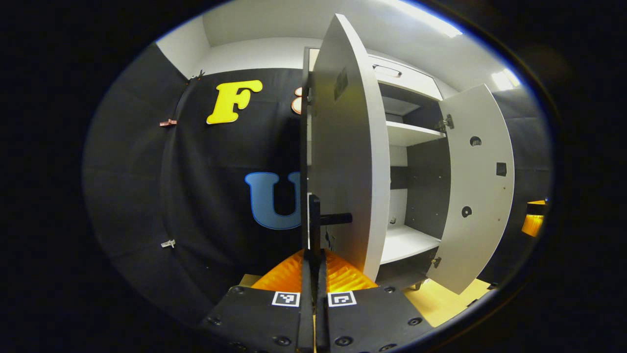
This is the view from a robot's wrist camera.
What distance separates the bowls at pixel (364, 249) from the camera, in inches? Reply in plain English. I can't tell, because I don't see any bowls.
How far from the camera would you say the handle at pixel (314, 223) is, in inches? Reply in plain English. Approximately 4.4 inches.
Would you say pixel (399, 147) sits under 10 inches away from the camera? No
